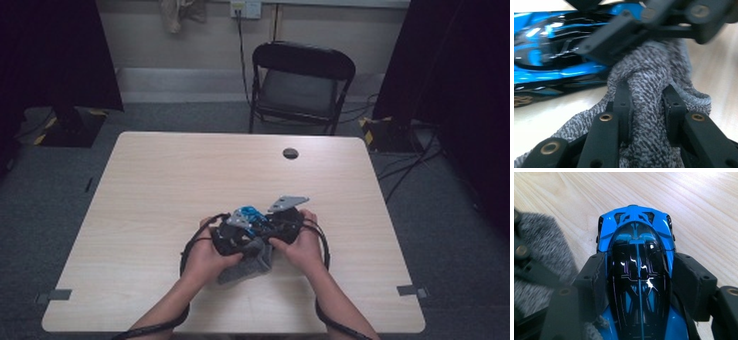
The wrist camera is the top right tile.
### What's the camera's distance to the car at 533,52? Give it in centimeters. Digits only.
10.0

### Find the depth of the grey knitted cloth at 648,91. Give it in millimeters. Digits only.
73

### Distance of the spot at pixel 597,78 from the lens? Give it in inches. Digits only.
4.3

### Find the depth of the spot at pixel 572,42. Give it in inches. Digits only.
3.9

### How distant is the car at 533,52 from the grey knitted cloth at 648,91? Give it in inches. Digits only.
3.2

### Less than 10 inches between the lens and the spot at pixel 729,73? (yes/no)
yes

